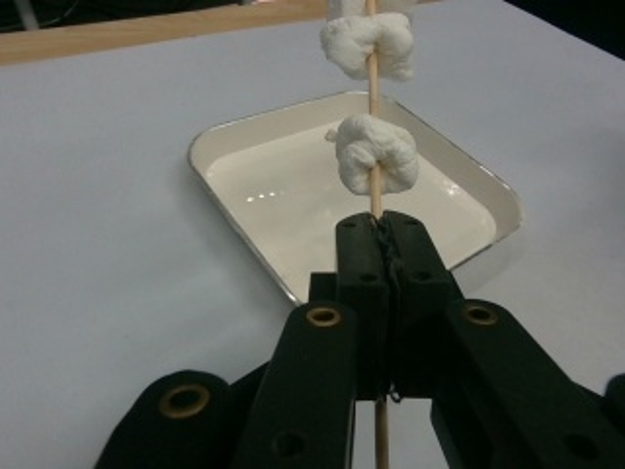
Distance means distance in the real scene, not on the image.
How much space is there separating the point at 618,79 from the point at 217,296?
17.45 inches

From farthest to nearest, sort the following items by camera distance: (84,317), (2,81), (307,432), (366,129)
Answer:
1. (2,81)
2. (84,317)
3. (366,129)
4. (307,432)

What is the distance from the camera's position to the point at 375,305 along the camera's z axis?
76 mm

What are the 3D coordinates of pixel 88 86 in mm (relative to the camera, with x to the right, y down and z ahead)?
(-155, -103, 303)

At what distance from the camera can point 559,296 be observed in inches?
8.53

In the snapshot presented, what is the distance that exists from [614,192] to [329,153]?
0.654 feet

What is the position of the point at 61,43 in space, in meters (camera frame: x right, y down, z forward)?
(-0.215, -0.164, 0.375)

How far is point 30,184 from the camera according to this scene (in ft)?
0.77

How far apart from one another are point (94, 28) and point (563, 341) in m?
0.45

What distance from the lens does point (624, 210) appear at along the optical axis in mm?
269

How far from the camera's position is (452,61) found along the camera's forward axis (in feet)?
1.28

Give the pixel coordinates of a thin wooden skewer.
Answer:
(374, 190)

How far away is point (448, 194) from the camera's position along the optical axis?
0.850 ft

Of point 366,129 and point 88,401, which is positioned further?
point 88,401

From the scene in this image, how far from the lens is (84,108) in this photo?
28.6 centimetres

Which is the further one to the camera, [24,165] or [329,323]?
[24,165]

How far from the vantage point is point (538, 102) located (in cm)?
35.5

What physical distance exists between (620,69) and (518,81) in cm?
13.9
